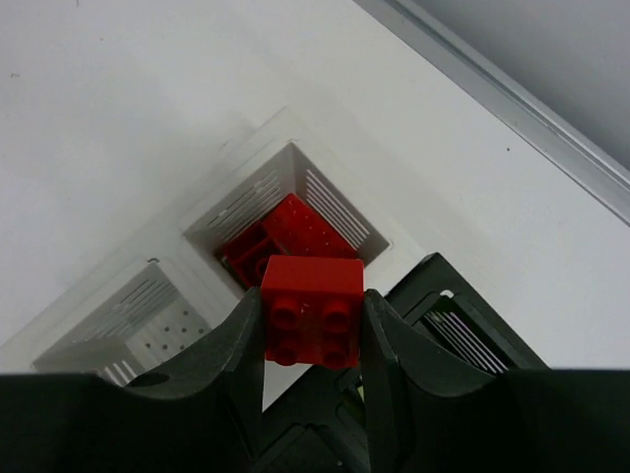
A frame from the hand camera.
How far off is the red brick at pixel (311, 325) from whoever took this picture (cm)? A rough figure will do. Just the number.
13
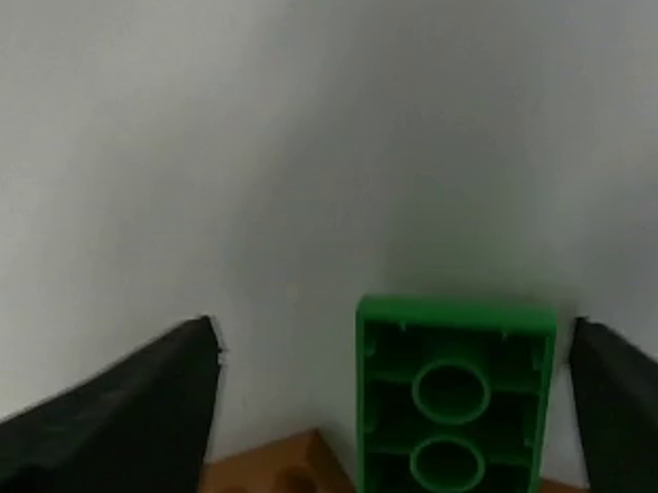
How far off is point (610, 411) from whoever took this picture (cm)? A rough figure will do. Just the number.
11
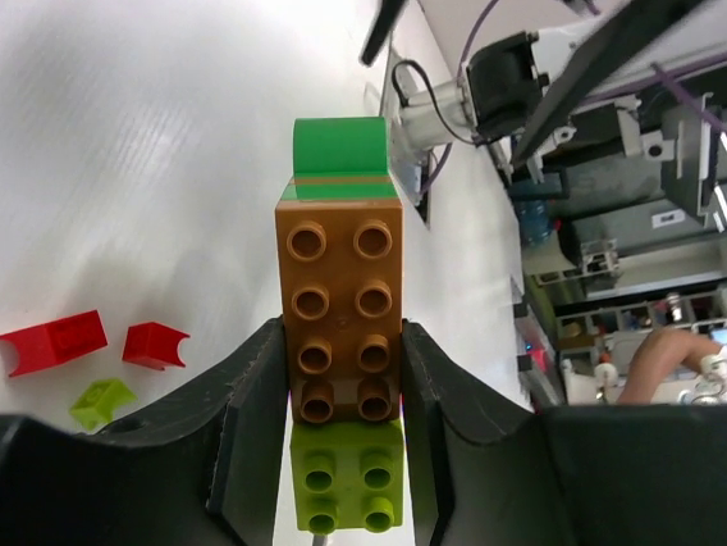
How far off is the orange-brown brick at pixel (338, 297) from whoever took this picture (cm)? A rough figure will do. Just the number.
13
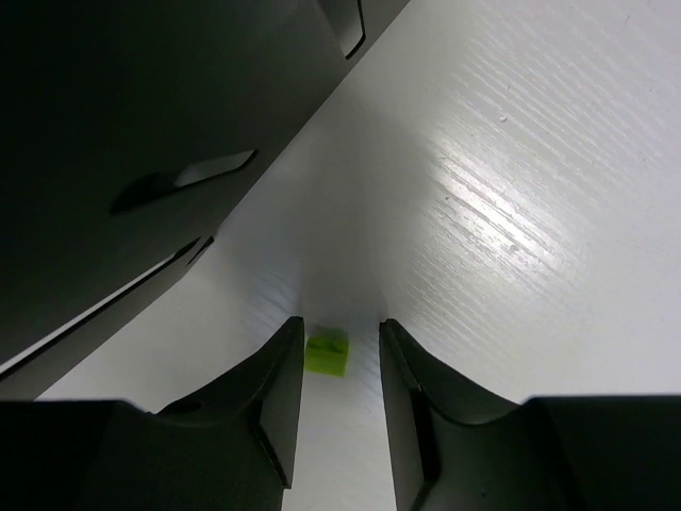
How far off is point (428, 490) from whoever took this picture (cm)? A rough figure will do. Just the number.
7
